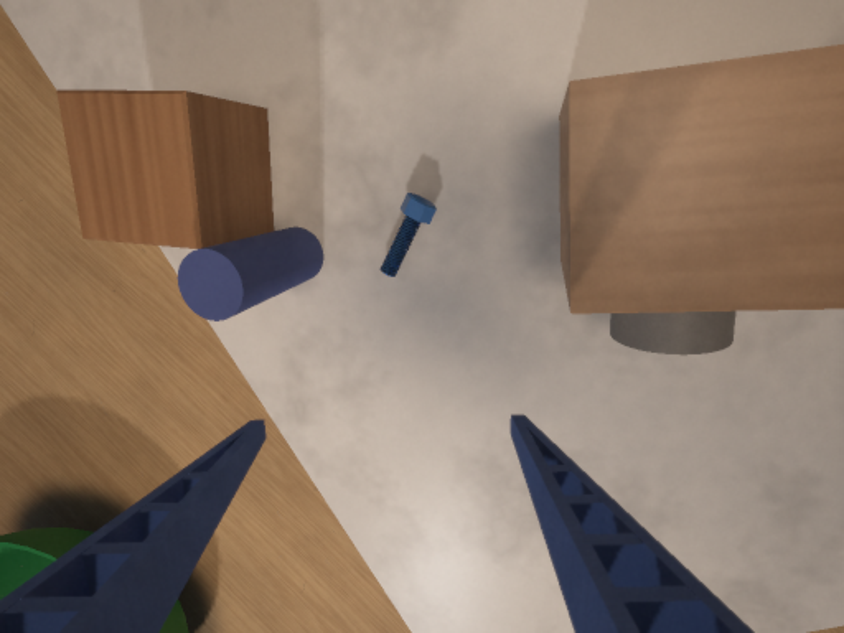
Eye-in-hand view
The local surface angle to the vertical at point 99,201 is 90 deg.
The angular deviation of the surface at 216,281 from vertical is 90 deg.
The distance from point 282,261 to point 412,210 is 5.6 cm.
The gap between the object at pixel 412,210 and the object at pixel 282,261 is 3.0 cm.
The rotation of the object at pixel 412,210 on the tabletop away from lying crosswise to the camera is 63 deg.
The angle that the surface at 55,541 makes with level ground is 67 deg.
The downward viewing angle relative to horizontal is 68 deg.
